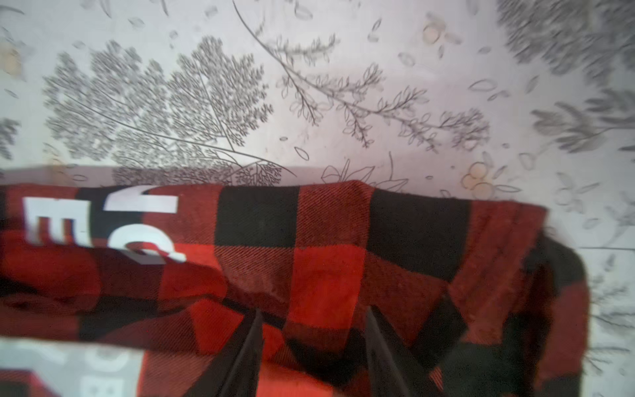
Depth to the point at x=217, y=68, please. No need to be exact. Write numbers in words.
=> eleven centimetres
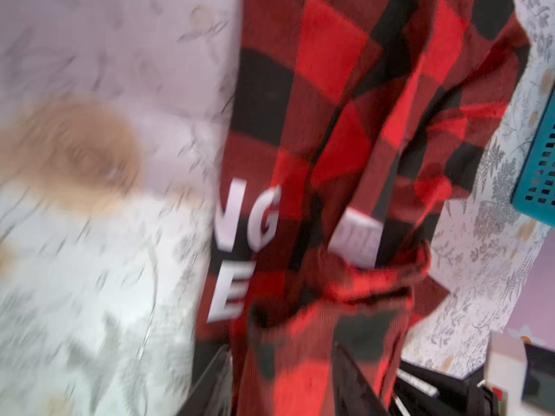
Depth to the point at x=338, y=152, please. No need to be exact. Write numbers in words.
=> fourteen centimetres
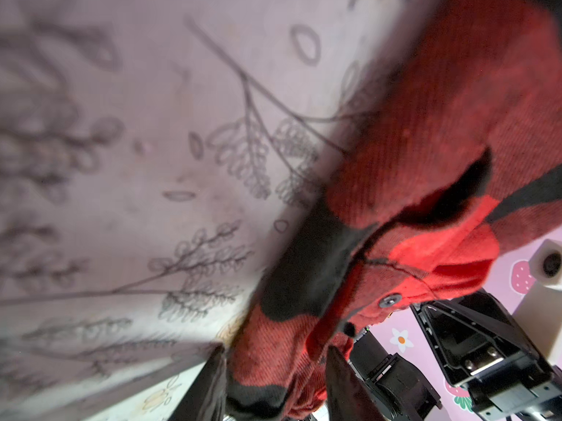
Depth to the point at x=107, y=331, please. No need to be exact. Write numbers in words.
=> five centimetres
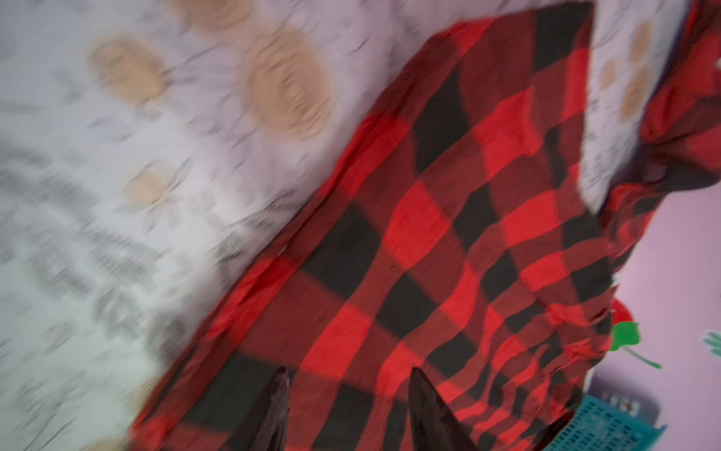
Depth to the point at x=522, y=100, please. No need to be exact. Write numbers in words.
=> fifteen centimetres
